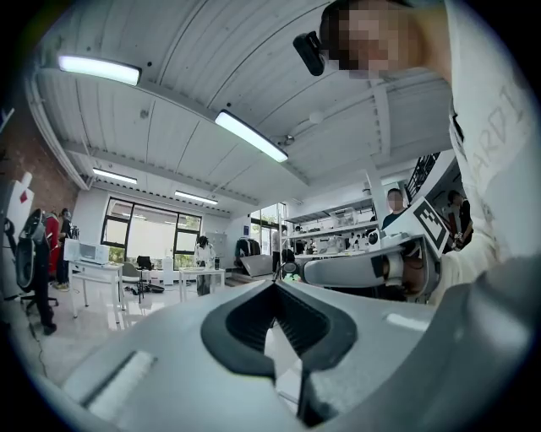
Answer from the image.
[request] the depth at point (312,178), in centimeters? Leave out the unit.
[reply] 312.4
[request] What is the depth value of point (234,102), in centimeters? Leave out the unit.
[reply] 129.8
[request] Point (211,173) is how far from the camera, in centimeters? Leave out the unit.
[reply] 279.5
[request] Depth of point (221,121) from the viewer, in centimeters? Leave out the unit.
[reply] 122.9
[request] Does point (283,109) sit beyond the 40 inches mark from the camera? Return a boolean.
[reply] True
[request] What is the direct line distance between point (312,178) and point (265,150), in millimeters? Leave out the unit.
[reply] 1785
